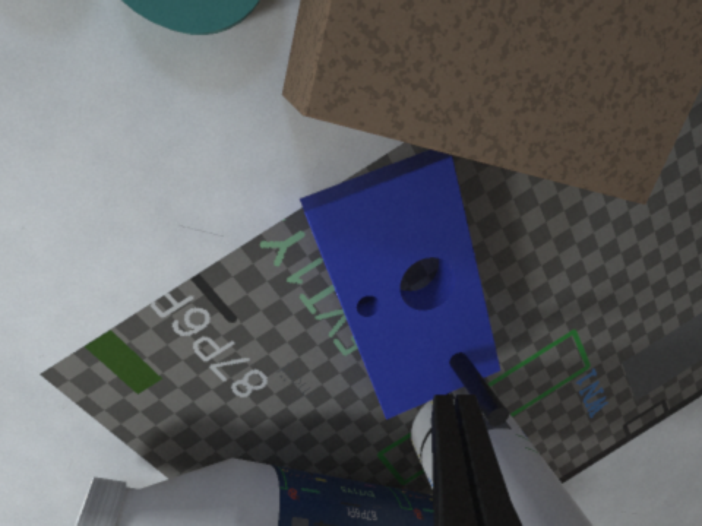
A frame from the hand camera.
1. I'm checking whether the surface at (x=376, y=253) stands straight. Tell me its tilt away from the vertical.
Approx. 90°
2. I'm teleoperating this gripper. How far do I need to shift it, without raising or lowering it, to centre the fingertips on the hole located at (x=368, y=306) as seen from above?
Approx. 13 millimeters
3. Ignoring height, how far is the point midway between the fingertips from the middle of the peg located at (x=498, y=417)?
Approx. 62 millimeters
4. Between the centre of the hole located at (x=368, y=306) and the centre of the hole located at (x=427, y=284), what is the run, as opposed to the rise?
Approx. 27 millimeters
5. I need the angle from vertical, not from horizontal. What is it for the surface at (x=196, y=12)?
Approx. 90°
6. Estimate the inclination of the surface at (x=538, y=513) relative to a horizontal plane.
Approx. 90°
